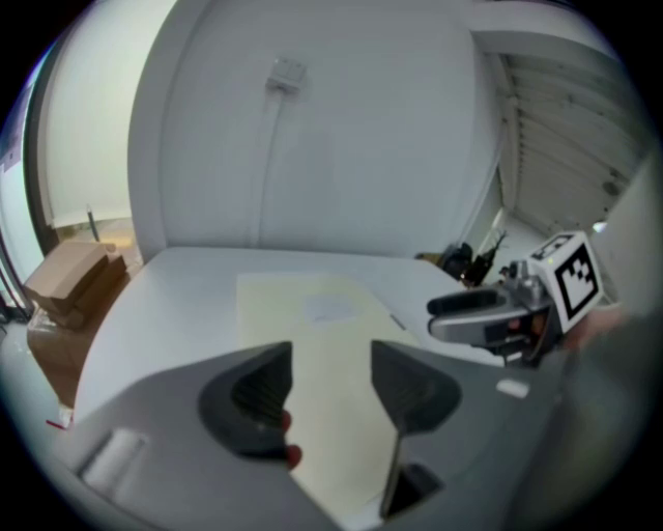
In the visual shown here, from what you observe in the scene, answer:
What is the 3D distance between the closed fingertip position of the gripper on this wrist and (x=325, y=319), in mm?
122

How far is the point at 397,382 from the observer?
0.07 m

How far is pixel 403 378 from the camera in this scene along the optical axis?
60 mm

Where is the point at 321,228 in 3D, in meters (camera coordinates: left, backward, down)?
(0.040, -0.562, -0.137)

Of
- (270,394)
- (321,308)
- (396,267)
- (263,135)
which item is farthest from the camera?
(396,267)

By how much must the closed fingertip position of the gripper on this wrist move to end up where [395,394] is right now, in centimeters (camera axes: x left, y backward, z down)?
(-2.5, 4.5, 1.5)

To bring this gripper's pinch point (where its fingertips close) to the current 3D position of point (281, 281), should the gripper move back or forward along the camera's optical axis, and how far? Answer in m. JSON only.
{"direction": "forward", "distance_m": 0.159}

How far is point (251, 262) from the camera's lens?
38.9 centimetres

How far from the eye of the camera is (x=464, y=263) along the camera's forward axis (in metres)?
1.38

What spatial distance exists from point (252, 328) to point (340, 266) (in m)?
0.34

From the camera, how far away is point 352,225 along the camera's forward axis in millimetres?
624

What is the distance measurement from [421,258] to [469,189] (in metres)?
0.79

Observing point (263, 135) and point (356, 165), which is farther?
point (356, 165)

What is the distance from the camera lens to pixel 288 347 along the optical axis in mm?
90

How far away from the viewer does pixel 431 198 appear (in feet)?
2.58

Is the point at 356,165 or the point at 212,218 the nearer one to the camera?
the point at 212,218

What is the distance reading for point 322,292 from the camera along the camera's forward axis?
10.83 inches

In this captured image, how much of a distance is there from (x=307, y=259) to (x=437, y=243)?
3.931 feet

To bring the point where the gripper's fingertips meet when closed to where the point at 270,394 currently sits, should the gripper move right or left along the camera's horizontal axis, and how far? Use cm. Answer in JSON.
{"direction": "left", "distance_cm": 4.0}

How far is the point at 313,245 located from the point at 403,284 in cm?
35.2

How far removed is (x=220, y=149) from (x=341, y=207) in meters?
0.42

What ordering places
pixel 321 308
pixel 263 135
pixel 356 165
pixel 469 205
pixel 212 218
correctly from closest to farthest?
pixel 321 308, pixel 263 135, pixel 212 218, pixel 356 165, pixel 469 205

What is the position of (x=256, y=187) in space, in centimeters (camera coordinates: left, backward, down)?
(21.3, -38.5, -22.1)

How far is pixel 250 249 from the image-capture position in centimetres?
43.9

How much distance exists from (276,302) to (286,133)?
1.407 feet

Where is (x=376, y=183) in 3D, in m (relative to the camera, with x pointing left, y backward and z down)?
(-0.172, -0.557, -0.325)

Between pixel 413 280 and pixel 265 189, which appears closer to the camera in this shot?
pixel 265 189
